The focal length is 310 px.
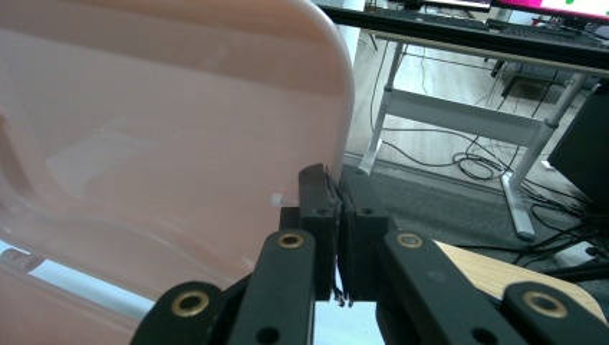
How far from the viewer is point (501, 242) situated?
1.319 metres

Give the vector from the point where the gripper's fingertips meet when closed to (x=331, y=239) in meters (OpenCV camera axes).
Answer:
(-0.002, 0.011, -0.031)

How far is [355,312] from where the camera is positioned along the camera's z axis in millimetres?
319

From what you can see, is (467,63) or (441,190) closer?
(441,190)

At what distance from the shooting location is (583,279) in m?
1.089

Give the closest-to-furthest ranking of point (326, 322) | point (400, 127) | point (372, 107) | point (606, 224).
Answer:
point (326, 322)
point (606, 224)
point (400, 127)
point (372, 107)

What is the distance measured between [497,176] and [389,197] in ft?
2.301

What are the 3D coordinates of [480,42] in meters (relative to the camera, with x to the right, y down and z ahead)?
(0.477, -0.351, 0.838)

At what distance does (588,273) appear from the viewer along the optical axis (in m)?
1.104

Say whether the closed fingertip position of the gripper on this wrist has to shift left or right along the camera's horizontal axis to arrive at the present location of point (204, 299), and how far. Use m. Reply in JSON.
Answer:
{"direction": "left", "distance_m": 0.028}

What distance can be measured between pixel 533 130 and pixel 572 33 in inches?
20.59

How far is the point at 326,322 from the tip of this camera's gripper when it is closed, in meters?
0.242

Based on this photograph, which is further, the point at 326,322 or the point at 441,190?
the point at 441,190

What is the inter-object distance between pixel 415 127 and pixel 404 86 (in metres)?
0.658

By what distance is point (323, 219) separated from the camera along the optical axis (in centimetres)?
8.1

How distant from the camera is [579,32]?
3.398 feet

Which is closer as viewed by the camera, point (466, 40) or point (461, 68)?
point (466, 40)

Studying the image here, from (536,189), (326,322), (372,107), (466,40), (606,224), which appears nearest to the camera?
(326,322)

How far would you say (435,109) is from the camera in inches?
59.54

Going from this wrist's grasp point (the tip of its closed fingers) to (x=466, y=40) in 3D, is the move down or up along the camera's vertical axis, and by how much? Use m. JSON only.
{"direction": "up", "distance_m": 0.364}

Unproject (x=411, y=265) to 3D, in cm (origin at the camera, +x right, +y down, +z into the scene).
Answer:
(2.2, 1.9, 6.3)

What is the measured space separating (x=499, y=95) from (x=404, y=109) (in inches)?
62.61

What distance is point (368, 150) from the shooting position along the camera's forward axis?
170.5cm

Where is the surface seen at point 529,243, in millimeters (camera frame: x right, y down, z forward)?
(964, 306, 1324)

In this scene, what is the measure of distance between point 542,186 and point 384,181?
0.890m

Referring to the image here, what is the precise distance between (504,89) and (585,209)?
4.187 feet

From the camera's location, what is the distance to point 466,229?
1.358 meters
